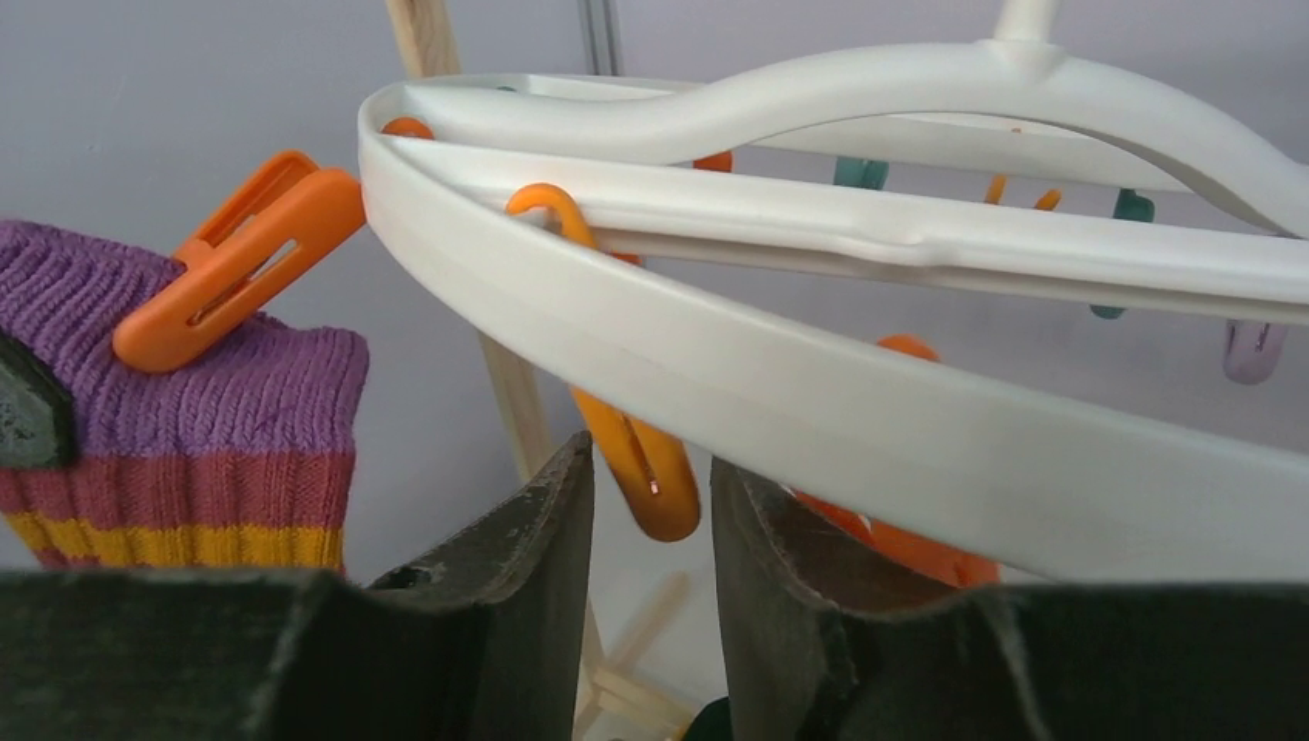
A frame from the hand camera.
Length of the orange clothespin seen at <292, 209> (longest side) in m? -> 0.056 m
What depth would a depth sensor at the camera report for the orange plastic pin seen at <642, 451> in m? -> 0.115 m
In three-dimensional space, how far apart are the orange clothespin seen at <292, 209> and the orange plastic pin seen at <642, 451> in m? -> 0.091 m
